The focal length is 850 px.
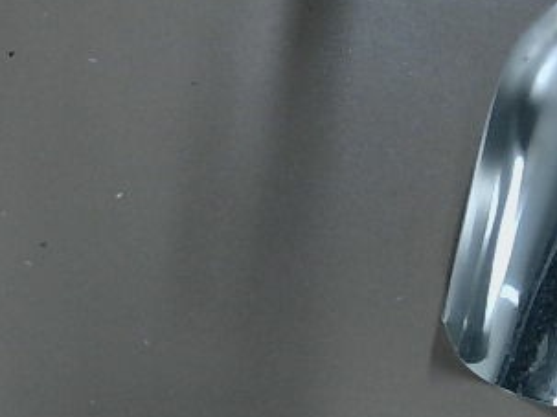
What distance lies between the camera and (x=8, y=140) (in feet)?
1.062

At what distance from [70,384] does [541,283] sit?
170 millimetres

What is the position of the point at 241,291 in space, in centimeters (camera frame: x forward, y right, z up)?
(30.9, -1.3, -3.0)

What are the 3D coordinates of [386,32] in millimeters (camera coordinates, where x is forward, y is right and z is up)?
(320, 41, 66)

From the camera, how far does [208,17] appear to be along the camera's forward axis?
32.5 centimetres

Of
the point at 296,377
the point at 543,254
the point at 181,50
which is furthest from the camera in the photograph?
the point at 181,50

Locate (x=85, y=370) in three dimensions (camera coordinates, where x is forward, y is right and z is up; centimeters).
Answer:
(30.9, -7.0, -5.9)

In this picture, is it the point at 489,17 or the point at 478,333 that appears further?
the point at 489,17

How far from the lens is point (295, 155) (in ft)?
1.034

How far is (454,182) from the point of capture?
30.9cm

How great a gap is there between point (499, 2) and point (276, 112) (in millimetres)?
93

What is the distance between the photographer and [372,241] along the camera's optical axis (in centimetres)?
30.8

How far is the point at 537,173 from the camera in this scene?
0.926ft

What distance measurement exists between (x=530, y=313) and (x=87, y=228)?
16.1cm

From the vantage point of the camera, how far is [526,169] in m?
0.283

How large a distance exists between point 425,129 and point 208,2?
0.309 ft

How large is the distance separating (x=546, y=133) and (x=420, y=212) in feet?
0.175

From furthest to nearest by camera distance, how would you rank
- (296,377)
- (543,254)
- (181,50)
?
(181,50) → (296,377) → (543,254)

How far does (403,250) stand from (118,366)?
0.366ft

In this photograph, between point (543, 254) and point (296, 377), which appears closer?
point (543, 254)

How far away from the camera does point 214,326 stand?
308 mm

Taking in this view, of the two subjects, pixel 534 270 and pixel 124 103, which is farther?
pixel 124 103

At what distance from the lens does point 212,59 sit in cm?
32.3
